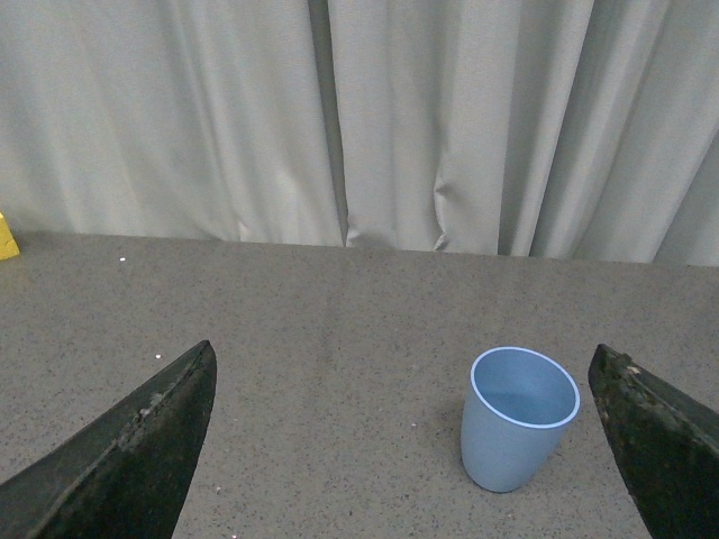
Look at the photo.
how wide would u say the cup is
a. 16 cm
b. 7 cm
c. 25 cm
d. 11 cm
b

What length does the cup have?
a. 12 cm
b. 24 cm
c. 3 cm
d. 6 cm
a

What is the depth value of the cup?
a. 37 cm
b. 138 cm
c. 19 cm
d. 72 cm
a

